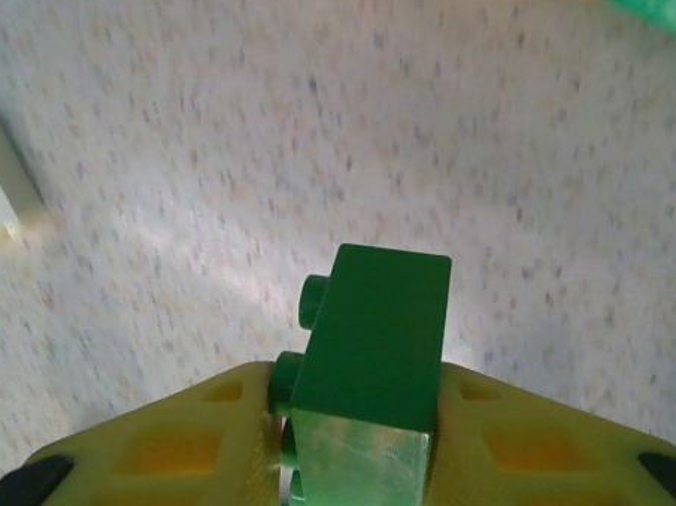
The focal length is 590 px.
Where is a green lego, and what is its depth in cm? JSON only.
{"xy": [358, 402], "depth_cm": 7.6}
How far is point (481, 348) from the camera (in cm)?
20.9
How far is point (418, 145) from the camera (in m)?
0.197
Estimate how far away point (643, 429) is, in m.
0.204
